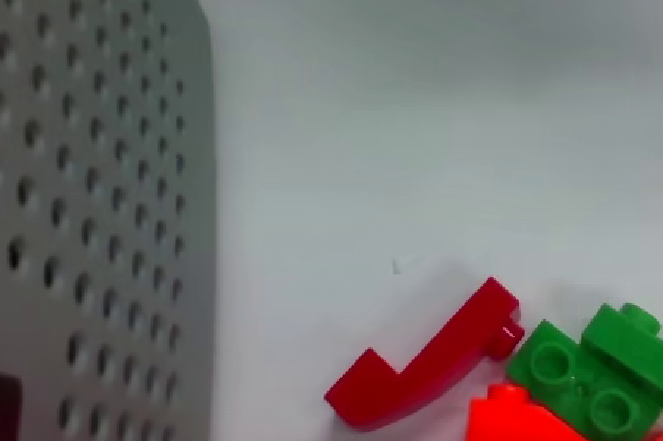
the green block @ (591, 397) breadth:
1.5 centimetres
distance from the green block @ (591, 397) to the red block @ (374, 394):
4.7 centimetres
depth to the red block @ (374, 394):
20.3 centimetres
